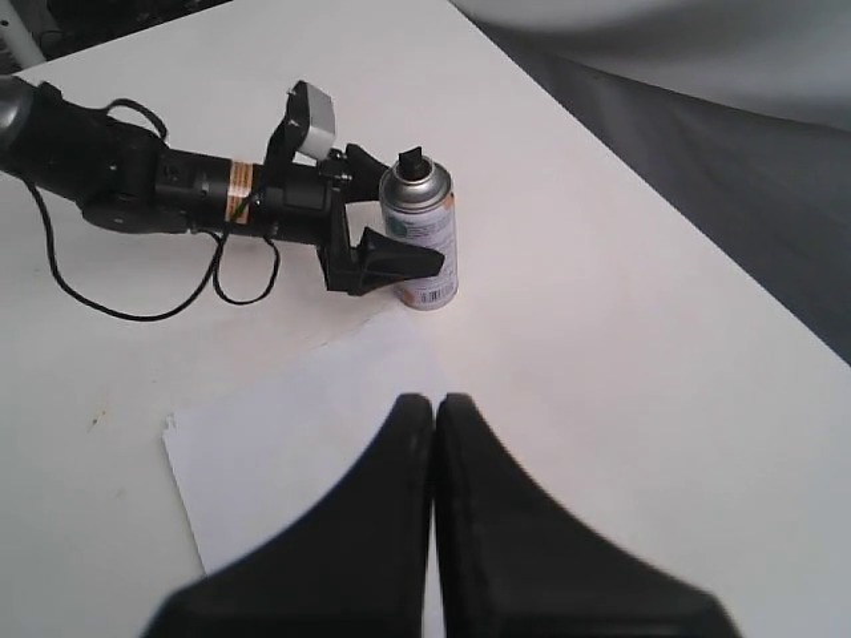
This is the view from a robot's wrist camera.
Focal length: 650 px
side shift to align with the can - left by 4 millimeters
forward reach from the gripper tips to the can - 387 millimeters
